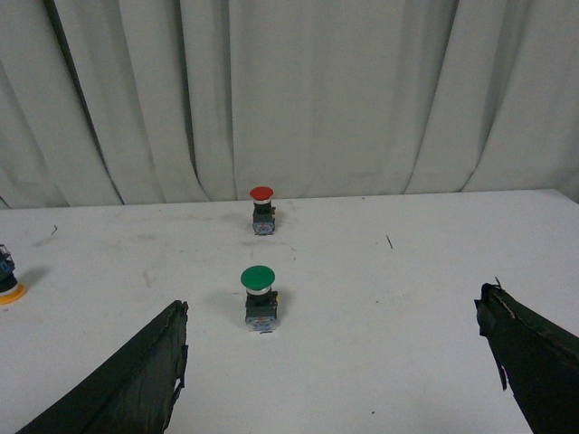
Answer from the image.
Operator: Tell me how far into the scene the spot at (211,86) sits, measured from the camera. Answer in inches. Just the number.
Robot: 22.5
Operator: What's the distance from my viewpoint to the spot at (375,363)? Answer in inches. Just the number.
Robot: 15.2
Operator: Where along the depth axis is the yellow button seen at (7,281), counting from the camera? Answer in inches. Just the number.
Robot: 18.7
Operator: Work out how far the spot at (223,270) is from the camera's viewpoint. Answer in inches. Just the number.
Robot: 20.9
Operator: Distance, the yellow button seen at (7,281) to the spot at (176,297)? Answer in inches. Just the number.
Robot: 8.8
